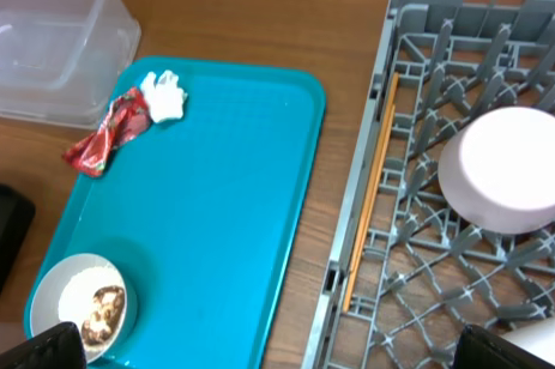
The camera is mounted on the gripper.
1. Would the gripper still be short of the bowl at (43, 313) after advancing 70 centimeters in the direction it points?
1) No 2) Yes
1
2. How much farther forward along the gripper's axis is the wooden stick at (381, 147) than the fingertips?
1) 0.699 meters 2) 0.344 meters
2
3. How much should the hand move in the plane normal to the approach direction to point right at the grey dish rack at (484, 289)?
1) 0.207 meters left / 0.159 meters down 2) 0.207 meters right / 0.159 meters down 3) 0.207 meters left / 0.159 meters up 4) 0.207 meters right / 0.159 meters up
2
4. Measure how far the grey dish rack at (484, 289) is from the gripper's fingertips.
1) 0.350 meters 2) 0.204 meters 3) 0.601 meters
1
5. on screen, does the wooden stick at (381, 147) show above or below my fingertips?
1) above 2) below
1
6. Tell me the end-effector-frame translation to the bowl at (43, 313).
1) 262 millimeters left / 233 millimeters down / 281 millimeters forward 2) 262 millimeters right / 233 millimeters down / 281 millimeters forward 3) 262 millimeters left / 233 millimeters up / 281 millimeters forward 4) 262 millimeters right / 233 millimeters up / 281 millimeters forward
1
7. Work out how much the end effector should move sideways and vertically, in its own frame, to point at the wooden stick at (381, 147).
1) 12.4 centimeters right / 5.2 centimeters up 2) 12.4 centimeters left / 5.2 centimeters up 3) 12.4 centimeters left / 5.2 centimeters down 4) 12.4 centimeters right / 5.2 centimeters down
4
